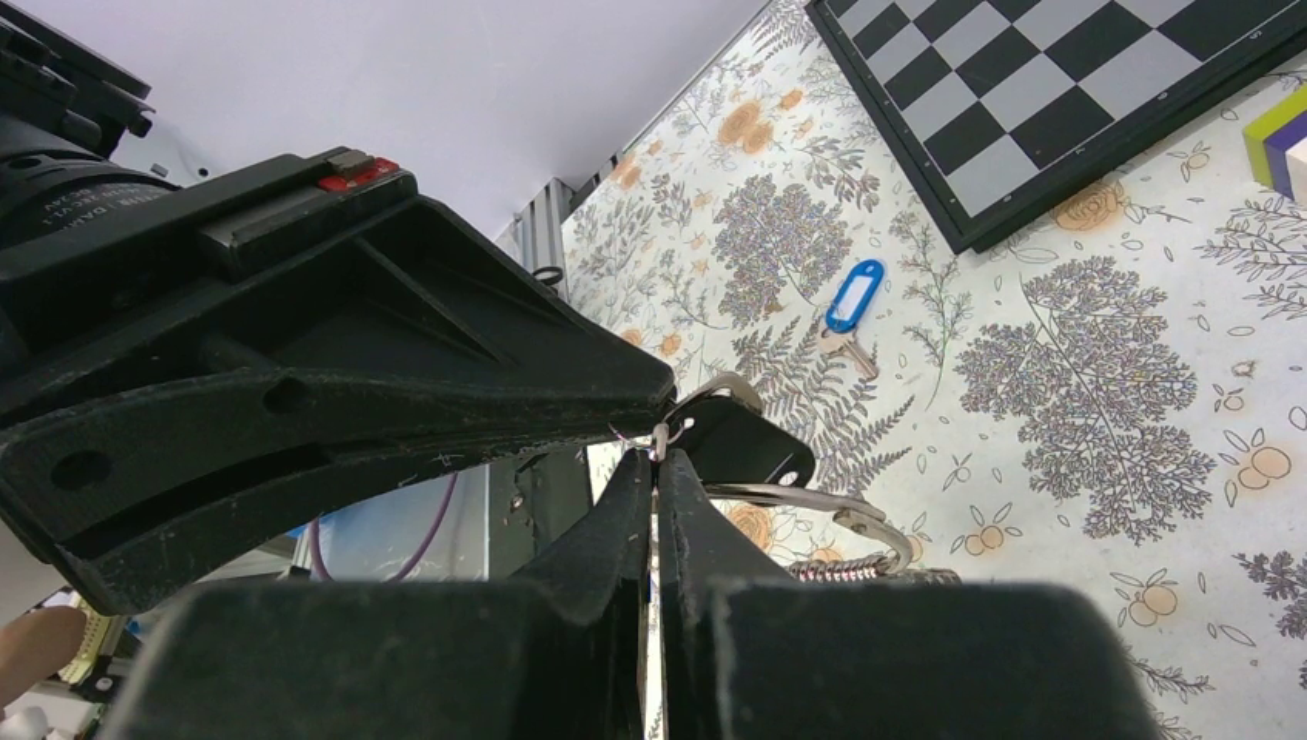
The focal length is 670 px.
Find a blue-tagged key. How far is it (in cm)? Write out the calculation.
Location: (863, 278)
Edges: (834, 332), (875, 259)
Span in the image = √((875 - 834)² + (332 - 259)²) = 84 px
Actual span ≈ 5.0 cm
Distance = focal length × actual span / span in the image = 670 × 5.0 / 84 = 39.9 cm
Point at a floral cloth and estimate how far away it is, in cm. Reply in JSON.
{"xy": [1068, 438], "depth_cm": 27.6}
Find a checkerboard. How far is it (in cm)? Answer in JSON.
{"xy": [1019, 91], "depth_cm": 34.5}
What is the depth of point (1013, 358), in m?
0.308
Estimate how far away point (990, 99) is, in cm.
35.5
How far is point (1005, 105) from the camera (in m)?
0.347
